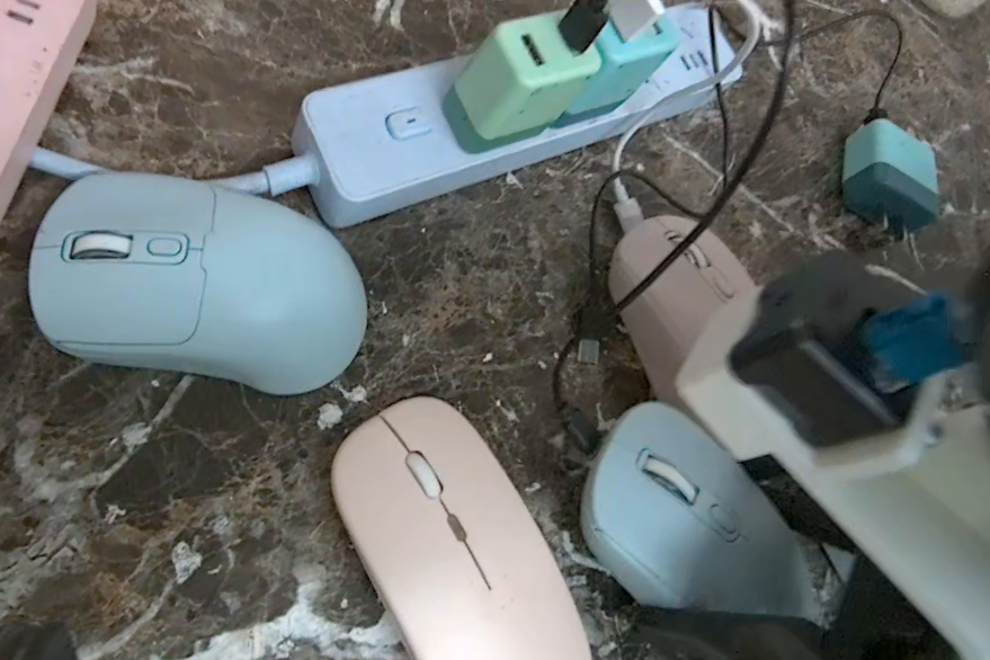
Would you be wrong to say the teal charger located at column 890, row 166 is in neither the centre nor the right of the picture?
yes
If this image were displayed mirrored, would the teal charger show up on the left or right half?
left
